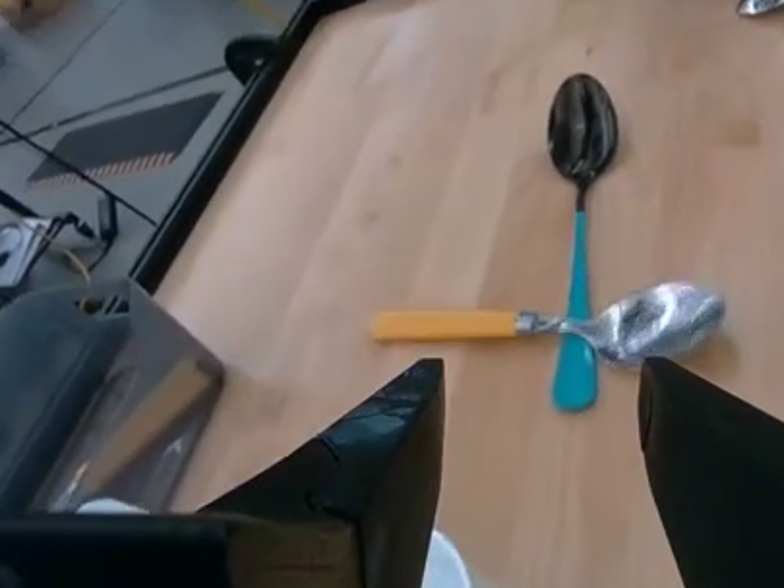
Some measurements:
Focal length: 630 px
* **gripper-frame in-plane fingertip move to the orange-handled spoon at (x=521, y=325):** 0.4 in right, then 2.6 in down
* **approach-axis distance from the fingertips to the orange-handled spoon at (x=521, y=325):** 7.0 in
